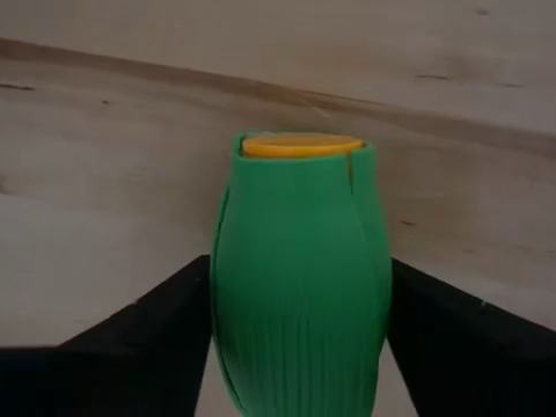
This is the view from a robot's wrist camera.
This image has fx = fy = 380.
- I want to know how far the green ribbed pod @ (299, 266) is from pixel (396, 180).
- 50 millimeters
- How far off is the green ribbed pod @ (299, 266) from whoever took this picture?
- 82 millimeters
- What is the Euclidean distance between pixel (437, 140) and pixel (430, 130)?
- 4 millimeters
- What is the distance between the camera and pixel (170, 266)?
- 123 millimeters
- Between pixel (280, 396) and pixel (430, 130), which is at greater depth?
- pixel (430, 130)
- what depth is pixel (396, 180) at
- 115 millimeters
